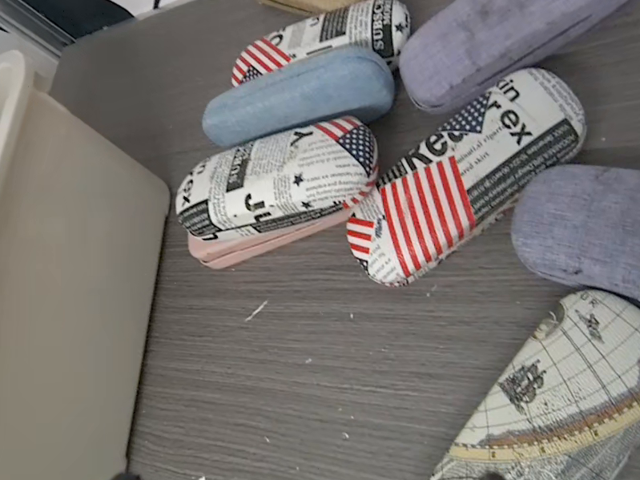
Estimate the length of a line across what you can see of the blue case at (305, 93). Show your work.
Actual size ~ 15.1 cm
Opposite edges: (205, 111), (392, 78)
Size in the image = sqrt((392 - 205)**2 + (111 - 78)**2) = 190 px
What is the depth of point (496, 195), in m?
0.314
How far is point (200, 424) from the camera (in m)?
0.405
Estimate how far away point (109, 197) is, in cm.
43.9
